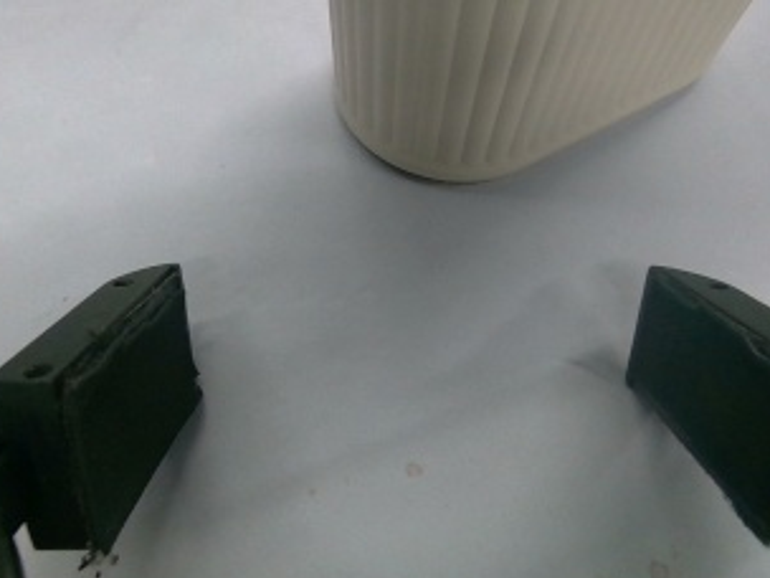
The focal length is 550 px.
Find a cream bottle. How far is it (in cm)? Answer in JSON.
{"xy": [512, 77], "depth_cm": 9.6}
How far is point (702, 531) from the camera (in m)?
0.093
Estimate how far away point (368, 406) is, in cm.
10.1
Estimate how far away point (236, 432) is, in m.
0.099
